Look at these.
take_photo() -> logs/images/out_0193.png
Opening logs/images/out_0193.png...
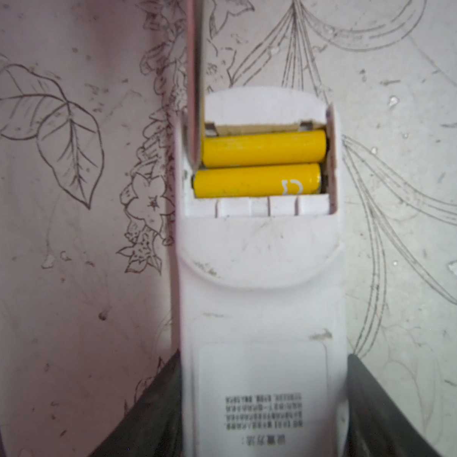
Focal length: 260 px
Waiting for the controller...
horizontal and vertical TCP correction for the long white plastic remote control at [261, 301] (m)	left by 0.00, up by 0.03
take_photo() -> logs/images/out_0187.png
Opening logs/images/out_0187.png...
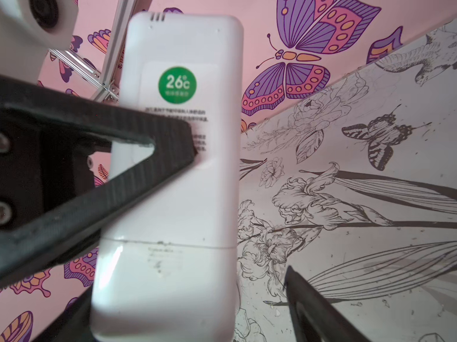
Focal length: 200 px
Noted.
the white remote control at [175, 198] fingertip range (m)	0.05
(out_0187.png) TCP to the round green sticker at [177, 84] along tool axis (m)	0.02
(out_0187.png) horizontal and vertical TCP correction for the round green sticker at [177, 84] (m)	left by 0.01, up by 0.08
